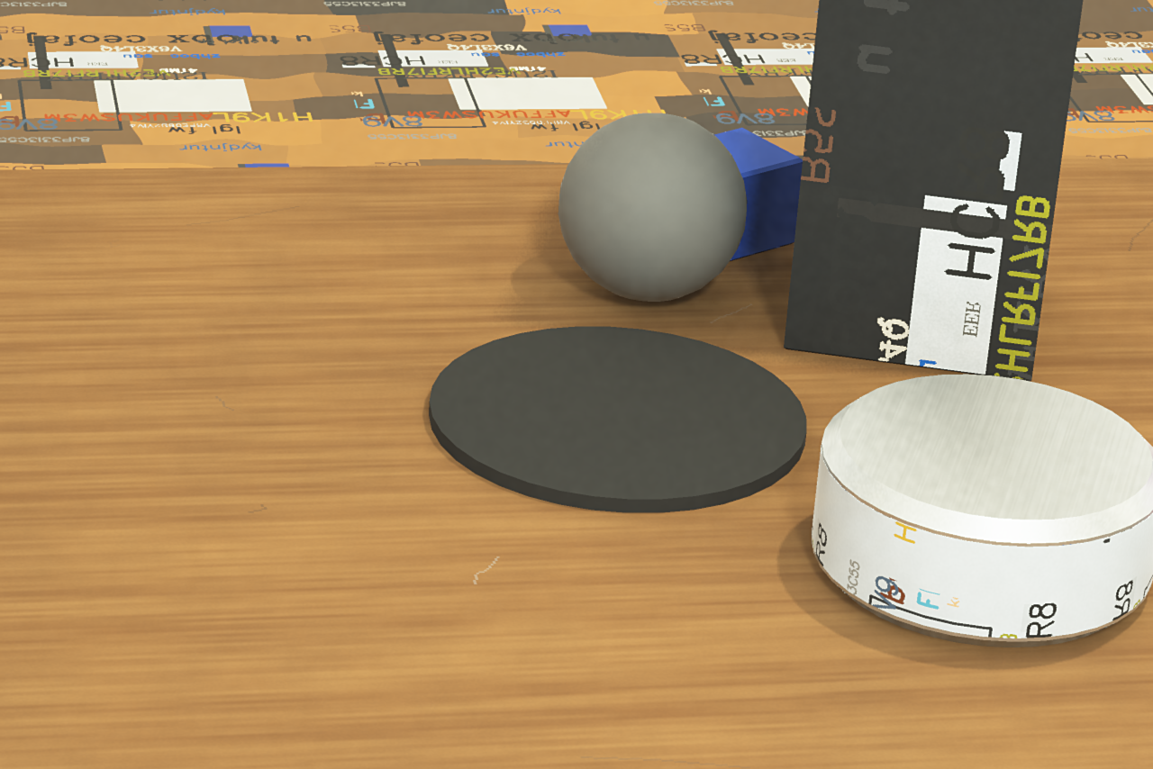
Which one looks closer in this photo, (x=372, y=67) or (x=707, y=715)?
(x=707, y=715)

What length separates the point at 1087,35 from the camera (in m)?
3.278

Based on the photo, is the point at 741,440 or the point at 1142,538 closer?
the point at 1142,538

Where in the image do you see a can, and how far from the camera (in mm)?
(985, 510), 901 mm

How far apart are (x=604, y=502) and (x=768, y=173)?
17.1 cm

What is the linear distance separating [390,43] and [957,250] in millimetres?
2150

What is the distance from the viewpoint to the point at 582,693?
0.881m

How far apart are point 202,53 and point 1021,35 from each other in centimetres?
215.2

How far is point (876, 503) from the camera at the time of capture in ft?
2.978

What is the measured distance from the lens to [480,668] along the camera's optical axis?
88.8 cm

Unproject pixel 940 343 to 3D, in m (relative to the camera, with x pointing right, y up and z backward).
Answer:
(0.100, 0.011, -1.043)

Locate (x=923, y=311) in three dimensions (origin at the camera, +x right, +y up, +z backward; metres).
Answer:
(0.095, 0.020, -1.040)

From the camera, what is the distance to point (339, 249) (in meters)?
1.092

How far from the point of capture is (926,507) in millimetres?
902

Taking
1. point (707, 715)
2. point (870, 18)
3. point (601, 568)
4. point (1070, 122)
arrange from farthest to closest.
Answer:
point (1070, 122) > point (870, 18) > point (601, 568) > point (707, 715)

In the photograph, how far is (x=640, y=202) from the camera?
1.042m

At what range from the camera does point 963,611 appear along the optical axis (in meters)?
0.906

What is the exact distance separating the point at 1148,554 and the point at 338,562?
19.7cm
